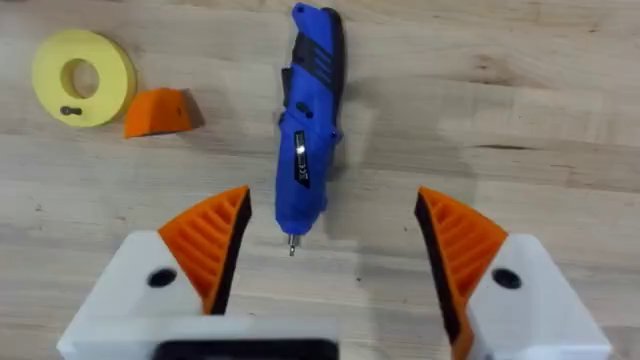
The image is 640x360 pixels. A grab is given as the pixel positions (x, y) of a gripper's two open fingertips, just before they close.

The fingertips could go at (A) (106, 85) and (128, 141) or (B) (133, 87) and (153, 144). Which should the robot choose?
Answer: B

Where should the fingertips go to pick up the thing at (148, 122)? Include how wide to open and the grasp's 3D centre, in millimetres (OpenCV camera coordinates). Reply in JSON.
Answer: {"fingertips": [[138, 89], [160, 141]], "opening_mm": 45, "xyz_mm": [-144, -48, 301]}

